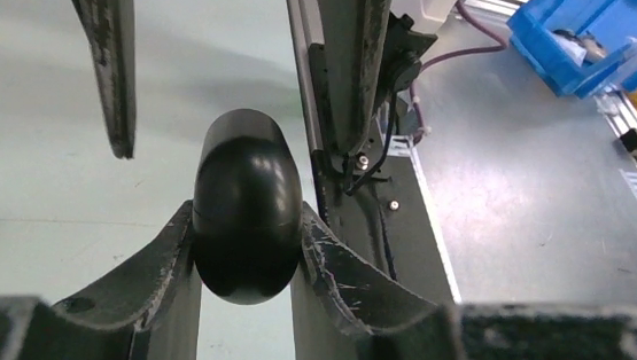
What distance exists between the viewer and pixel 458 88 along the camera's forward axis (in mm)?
698

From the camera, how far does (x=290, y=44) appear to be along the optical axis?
61.9 centimetres

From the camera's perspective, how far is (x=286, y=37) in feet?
2.049

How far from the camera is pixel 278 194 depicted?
10.4cm

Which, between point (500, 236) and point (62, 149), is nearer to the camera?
point (62, 149)

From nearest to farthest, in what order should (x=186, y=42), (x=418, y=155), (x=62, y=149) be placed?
1. (x=62, y=149)
2. (x=186, y=42)
3. (x=418, y=155)

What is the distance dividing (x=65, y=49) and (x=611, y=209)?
2.219 ft

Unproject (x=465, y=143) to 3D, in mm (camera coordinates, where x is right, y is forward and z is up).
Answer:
(178, 633, 45)

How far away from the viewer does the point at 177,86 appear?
506mm

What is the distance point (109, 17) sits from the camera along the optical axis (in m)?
0.116

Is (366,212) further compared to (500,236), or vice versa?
(500,236)

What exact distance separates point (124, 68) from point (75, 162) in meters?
0.332

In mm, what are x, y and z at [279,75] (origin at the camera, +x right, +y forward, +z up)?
(-47, 578, 124)

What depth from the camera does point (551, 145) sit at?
0.704 meters

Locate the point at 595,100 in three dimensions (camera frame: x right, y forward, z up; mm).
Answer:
(427, 819, 126)

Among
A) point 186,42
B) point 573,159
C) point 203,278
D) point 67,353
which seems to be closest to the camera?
point 67,353

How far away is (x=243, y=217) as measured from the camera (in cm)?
9.9

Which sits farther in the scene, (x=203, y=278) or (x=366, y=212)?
(x=366, y=212)

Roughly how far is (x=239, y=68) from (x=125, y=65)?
0.447 metres

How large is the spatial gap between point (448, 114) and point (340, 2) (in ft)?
1.749

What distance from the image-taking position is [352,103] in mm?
141

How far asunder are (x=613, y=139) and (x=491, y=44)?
0.221m

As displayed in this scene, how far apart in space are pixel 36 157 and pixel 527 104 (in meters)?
0.644
